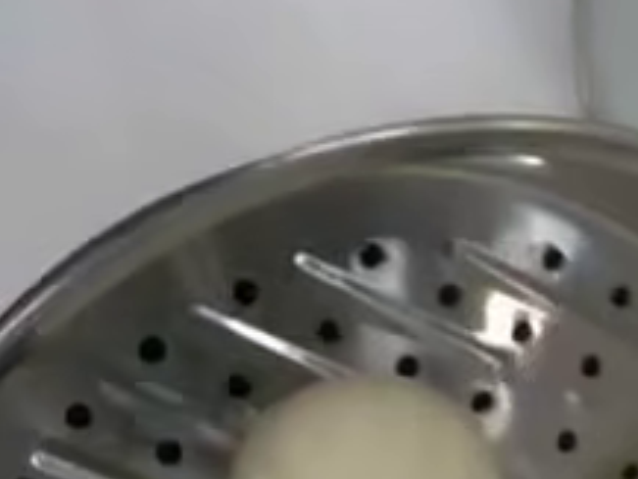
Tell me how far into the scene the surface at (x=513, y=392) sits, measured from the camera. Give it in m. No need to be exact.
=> The camera is 0.27 m from the surface at (x=513, y=392).
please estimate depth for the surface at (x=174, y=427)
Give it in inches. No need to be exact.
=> Approximately 10 in.
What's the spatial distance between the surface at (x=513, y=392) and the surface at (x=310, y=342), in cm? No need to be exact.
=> Roughly 6 cm in a straight line.
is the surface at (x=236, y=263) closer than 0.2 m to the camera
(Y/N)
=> N
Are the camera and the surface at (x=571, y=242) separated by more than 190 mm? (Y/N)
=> Y
